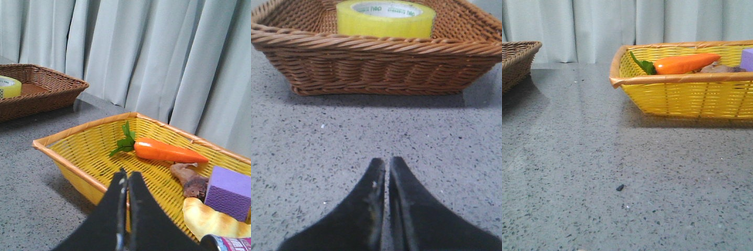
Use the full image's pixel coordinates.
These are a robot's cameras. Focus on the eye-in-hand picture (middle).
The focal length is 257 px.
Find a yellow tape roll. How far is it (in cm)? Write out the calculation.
Pixel: (385, 19)
Edges: (337, 17), (434, 19)
Span in pixels = sqrt((434 - 337)**2 + (19 - 17)**2) = 97 px
True span ~ 10.2 cm
Distance from the camera = focal length * true span / span in pixels = 257 * 10.2 / 97 = 27.0 cm
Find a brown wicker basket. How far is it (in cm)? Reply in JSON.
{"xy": [376, 59], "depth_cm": 20.8}
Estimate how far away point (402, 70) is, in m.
0.225
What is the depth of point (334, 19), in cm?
42.6
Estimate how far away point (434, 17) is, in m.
0.276
